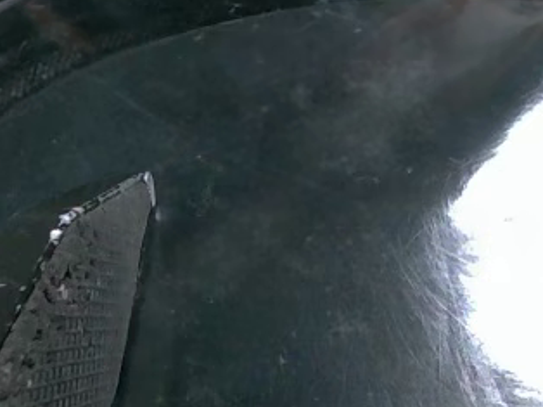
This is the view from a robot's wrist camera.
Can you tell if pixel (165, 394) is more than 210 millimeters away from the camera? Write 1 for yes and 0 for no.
0
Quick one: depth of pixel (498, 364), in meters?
Around 0.090 meters.
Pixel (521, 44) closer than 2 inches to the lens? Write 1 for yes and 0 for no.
0
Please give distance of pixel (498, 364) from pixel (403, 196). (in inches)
1.1 inches
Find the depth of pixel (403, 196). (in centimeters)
That's 10.4 centimeters.
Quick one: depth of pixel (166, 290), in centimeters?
Around 10.1 centimeters.
